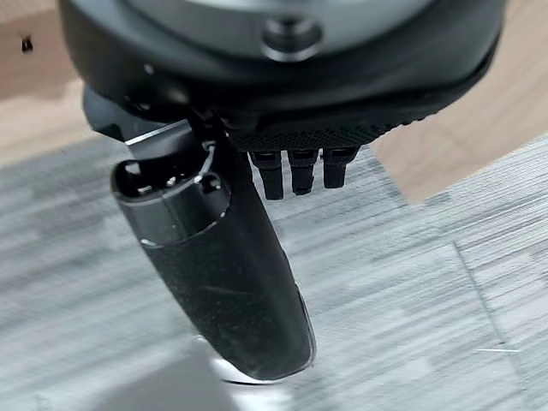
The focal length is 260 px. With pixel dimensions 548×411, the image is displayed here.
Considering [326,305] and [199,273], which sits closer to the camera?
[199,273]

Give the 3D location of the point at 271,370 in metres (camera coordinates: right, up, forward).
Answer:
(0.000, -0.052, 0.086)

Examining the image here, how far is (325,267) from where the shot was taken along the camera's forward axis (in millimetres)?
595

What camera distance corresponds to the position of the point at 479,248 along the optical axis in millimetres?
613

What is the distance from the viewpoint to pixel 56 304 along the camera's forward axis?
0.574 metres

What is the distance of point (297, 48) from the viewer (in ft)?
0.151

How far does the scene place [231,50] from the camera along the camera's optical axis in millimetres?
46

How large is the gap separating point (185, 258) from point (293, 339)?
0.046 metres

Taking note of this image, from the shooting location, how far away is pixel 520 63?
0.839 feet

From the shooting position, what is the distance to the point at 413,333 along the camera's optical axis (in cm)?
56.9

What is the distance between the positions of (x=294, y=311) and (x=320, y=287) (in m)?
0.530

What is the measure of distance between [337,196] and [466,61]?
59.0 centimetres

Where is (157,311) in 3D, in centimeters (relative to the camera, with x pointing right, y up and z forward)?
(-25.3, -21.2, 56.9)

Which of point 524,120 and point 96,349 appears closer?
point 524,120

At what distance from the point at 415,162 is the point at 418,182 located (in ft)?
0.137

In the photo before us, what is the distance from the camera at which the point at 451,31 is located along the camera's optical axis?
0.046m

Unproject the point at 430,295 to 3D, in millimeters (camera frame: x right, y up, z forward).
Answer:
(355, -183, 587)

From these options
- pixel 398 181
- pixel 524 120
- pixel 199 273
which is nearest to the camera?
pixel 199 273

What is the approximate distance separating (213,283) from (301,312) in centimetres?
3.7

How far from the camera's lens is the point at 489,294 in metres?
0.590

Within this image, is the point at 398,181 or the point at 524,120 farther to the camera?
the point at 398,181

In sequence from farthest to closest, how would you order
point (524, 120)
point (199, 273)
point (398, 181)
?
point (398, 181) → point (524, 120) → point (199, 273)

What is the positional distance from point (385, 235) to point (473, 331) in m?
0.276
